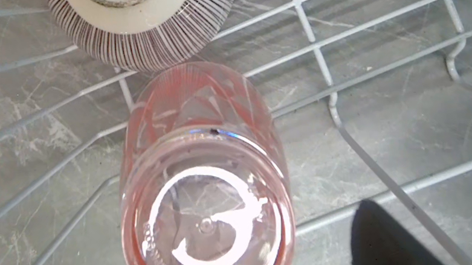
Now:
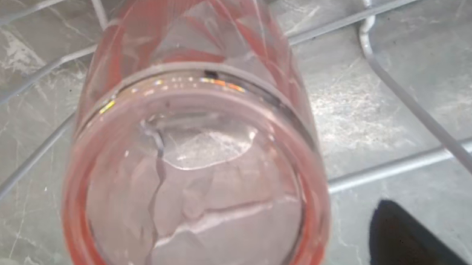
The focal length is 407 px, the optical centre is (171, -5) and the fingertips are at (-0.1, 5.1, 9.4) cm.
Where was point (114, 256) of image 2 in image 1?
out of view
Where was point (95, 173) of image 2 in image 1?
[138, 213]
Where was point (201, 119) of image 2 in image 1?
[207, 161]
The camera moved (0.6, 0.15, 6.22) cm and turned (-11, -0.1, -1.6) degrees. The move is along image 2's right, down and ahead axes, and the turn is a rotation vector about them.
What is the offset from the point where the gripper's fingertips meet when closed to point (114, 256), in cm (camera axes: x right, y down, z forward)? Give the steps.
In image 1: out of view, so can't triangulate
Estimated depth ≈ 9.3 cm
Right of the camera ≈ -1.3 cm
Down from the camera ≈ 5.6 cm
From the fingertips = (right, down, depth) - fingertips = (-1.3, 5.6, 9.3) - (-0.1, 5.1, 9.4) = (-1.2, 0.5, -0.1) cm
Between the fingers? yes
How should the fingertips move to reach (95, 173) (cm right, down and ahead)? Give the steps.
In image 1: (138, 213)
Lens distortion: small, but non-square pixels can throw off triangulation
Estimated depth ≈ 9.1 cm
Right of the camera ≈ -1.7 cm
Down from the camera ≈ 3.7 cm
From the fingertips = (right, down, depth) - fingertips = (-1.7, 3.7, 9.1) - (-0.1, 5.1, 9.4) = (-1.6, -1.4, -0.3) cm
Between the fingers? maybe
